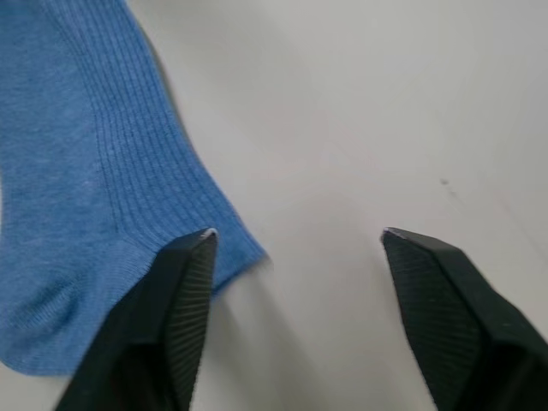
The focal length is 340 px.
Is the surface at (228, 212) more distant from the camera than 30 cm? Nope
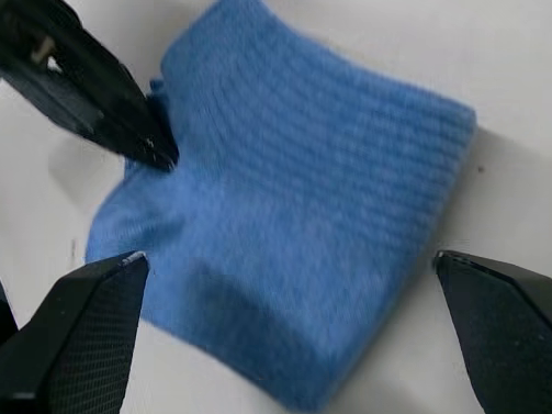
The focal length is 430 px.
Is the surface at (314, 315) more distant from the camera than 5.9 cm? Yep
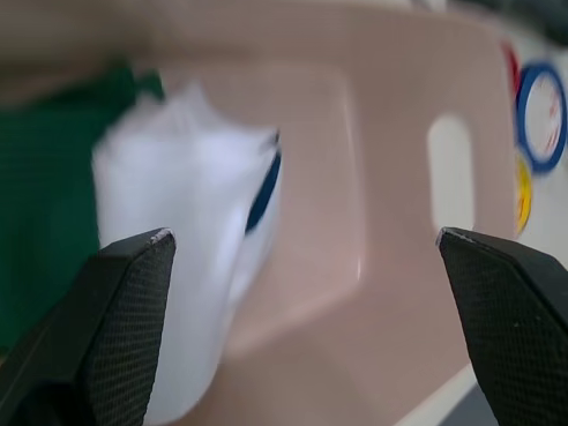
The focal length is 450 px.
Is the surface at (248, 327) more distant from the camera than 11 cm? Yep
